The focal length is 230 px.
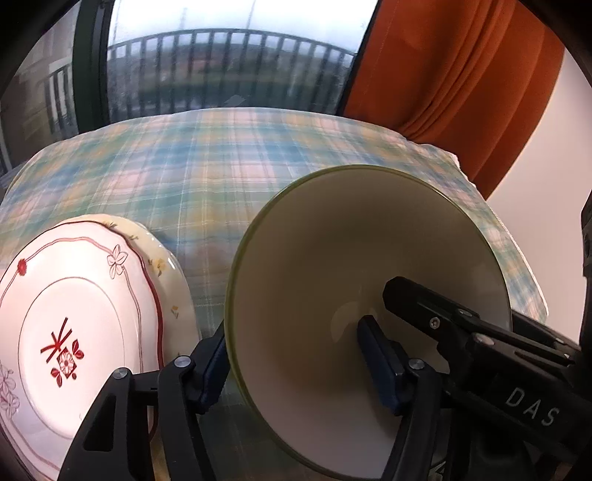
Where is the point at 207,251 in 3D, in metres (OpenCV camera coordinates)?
(-0.075, -0.005, 0.177)

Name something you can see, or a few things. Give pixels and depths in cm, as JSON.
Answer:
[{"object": "balcony railing", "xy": [229, 74], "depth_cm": 43.2}, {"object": "cream flowered plate", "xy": [174, 281], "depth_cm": 11.3}, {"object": "tablecloth", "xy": [207, 159], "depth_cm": 25.6}, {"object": "top bowl", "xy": [333, 259], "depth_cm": 11.6}]

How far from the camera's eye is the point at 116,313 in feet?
0.332

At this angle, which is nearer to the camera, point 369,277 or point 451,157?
point 369,277

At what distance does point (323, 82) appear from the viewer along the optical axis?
51.0 centimetres

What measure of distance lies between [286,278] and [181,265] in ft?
0.353

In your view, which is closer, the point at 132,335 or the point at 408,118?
the point at 132,335

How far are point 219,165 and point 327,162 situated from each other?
0.157 metres

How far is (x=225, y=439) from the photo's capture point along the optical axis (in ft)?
0.332

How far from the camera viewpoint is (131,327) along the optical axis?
0.089 meters

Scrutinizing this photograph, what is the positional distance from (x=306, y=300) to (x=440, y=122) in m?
0.645

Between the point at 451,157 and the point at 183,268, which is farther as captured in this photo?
the point at 451,157

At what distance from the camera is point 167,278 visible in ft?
0.367

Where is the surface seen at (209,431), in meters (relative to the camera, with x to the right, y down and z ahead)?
(-0.054, 0.107, 0.102)

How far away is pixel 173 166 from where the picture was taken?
235 millimetres

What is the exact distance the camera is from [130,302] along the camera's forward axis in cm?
9.4

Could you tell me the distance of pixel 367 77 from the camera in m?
0.396

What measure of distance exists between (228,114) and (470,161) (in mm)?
721
